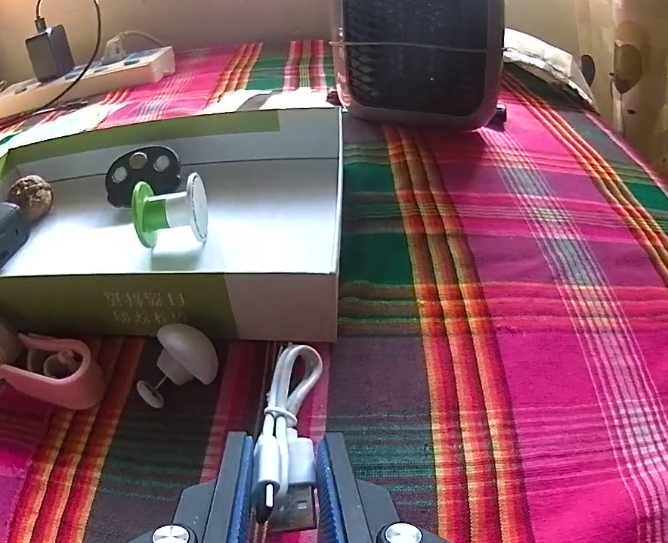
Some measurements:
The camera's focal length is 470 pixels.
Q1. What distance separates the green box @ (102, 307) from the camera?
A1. 16.6 cm

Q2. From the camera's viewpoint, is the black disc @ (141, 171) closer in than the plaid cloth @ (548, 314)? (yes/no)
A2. no

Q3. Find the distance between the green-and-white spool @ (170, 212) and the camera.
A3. 20.8 cm

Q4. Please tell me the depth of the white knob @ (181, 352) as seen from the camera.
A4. 14.6 cm

